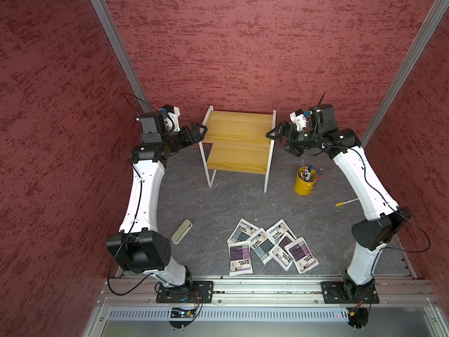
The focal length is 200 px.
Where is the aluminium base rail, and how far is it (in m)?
(290, 292), 0.766 m
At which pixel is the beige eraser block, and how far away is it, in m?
(183, 230), 0.872 m
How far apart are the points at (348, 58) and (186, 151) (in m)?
0.954
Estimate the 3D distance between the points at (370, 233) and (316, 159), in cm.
73.6
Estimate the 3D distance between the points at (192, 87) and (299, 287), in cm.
97.7
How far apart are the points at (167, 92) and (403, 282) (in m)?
1.309
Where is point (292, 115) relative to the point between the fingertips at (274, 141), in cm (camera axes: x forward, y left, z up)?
-3.0, -6.2, 8.8
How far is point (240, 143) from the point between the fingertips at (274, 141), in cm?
13.9
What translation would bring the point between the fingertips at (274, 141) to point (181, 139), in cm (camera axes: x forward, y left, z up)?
-8.0, 31.1, -0.4
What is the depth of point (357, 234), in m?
0.535
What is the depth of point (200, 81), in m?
0.942
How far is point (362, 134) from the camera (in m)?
1.188
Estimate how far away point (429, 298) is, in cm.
74.4
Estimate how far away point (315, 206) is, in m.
0.989
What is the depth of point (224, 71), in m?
0.904
